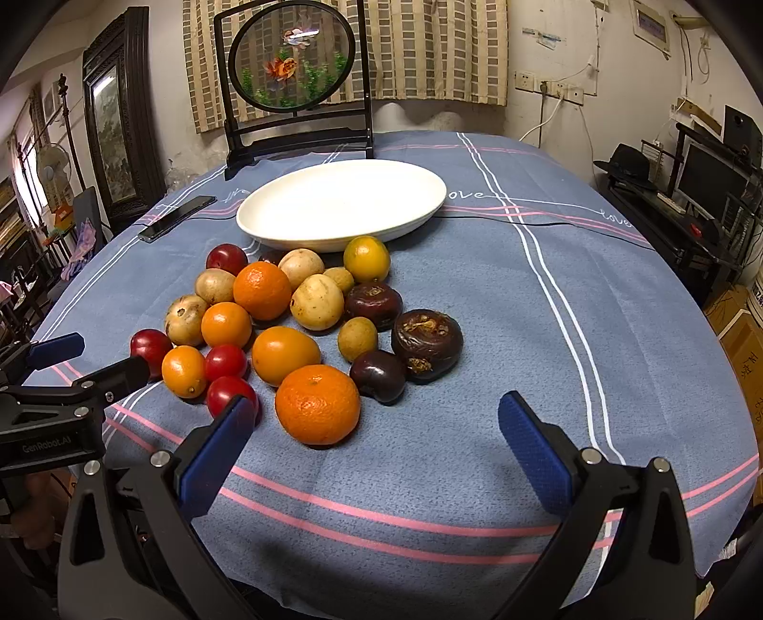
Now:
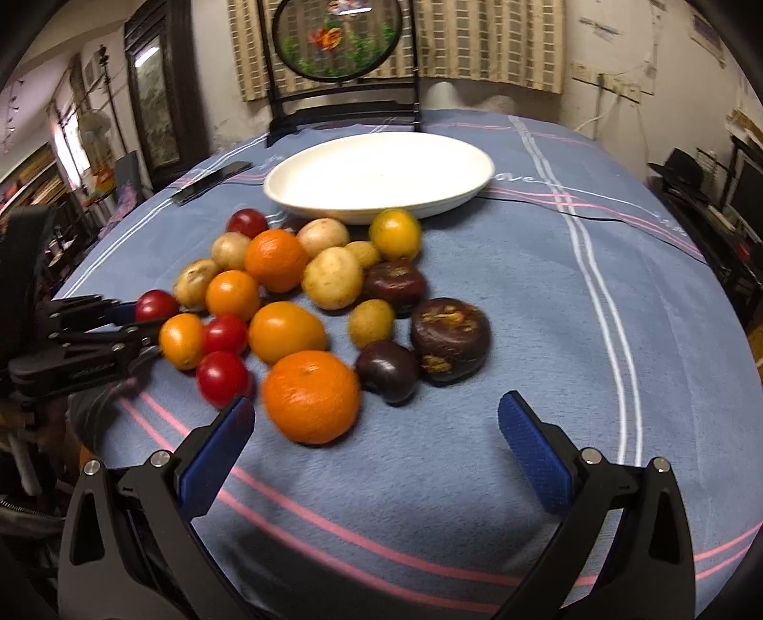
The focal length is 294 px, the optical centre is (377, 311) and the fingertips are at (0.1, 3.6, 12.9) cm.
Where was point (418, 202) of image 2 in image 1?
[384, 228]
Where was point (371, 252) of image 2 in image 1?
[347, 276]
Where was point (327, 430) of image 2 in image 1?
[338, 430]
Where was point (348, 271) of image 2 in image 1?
[333, 294]
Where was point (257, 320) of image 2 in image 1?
[257, 345]
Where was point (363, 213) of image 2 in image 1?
[335, 242]
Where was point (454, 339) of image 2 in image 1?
[432, 342]
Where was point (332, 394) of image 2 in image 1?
[340, 397]
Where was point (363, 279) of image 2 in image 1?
[343, 301]
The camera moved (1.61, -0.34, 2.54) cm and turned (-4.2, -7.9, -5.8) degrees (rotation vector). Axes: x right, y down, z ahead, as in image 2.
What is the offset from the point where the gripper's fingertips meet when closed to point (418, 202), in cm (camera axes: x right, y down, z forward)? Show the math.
In image 1: (384, 228)
Lens distortion: too large to triangulate
Depth by eye ≈ 21.5 cm
Right of the camera ≈ 3.2 cm
Down from the camera ≈ -8.4 cm
From the fingertips = (right, down, depth) - fingertips = (3.2, -8.4, 21.5) - (0.1, 3.6, 12.9) = (3.1, -12.0, 8.6) cm
Between the fingers? no
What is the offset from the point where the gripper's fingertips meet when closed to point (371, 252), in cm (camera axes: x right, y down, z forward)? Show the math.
In image 1: (347, 276)
Lens distortion: small
Without the rotation = (347, 276) rotated by (4.2, 7.9, 5.8) degrees = (392, 253)
Disparity in x = 392 - 371 = 21 px
Pixels from centre = 392 - 377 = 15 px
Depth = (focal length × move right - pixels from centre × move ahead) / disparity = (294 × 1.61 - 15 × 2.54) / 21 = (473.34 - 38.1) / 21 = 435.24 / 21 = 20.7 cm
Right of the camera = (x - centre x) × depth / focal length = (371 - 377) × 20.7 / 294 = -0.4 cm
Down from the camera = (y - centre y) × depth / focal length = (252 - 311) × 20.7 / 294 = -4.2 cm
From the fingertips = (right, down, depth) - fingertips = (-0.4, -4.2, 20.7) - (0.1, 3.6, 12.9) = (-0.5, -7.8, 7.8) cm
Between the fingers? no
